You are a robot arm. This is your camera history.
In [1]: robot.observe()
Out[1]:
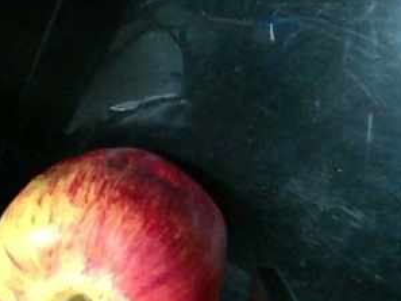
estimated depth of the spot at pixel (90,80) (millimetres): 180
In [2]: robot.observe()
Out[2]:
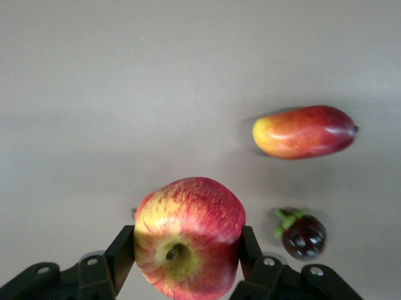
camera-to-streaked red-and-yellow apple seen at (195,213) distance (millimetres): 135
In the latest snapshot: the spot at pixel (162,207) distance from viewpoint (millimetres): 140
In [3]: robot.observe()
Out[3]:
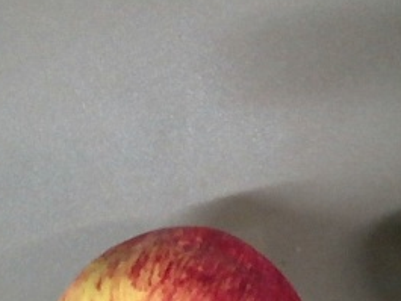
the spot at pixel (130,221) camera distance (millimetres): 220
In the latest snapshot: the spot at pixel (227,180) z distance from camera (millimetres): 211
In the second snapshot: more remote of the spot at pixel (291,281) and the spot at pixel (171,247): spot at pixel (171,247)
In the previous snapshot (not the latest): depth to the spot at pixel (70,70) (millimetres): 376
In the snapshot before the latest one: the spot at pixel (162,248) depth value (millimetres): 139
